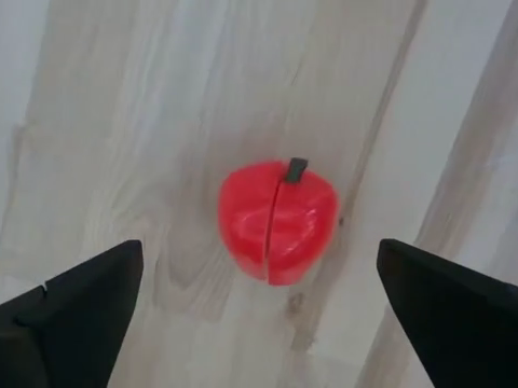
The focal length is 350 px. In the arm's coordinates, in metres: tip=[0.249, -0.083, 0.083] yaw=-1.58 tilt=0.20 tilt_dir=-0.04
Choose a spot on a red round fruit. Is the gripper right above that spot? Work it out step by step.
Red round fruit: at (274, 220)
Spot straight below the gripper: (255, 228)
Offset right in the image ≈ 0.008 m
Offset up in the image ≈ 0.003 m
Image right, in the arm's axes = (cos(yaw), sin(yaw)) = (cos(-1.58), sin(-1.58)) = (-0.009, -1.000)
Image up, in the arm's axes = (-sin(yaw), cos(yaw)) = (1.000, -0.009)
Move = offset right × image right + offset up × image up = 0.008 × (-0.009, -1.000) + 0.003 × (1.000, -0.009) = (0.003, -0.008) m
Goal = tip + move = (0.249, -0.083) + (0.003, -0.008) = (0.252, -0.091) m
Distance to move = √(0.003² + (-0.008)²) = 0.009 m
Lined up (within 0.02 m)? 0.009 < 0.02, so yes
